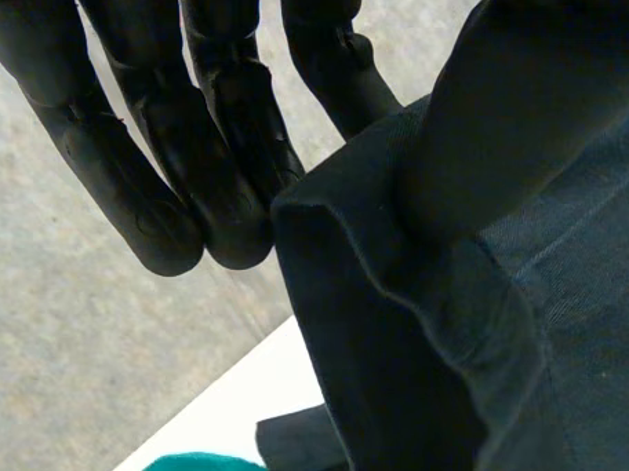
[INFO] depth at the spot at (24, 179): 25.4 inches
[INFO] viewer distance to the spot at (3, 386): 25.3 inches
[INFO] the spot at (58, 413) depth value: 26.7 inches
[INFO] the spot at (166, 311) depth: 29.3 inches
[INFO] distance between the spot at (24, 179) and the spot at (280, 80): 15.0 inches
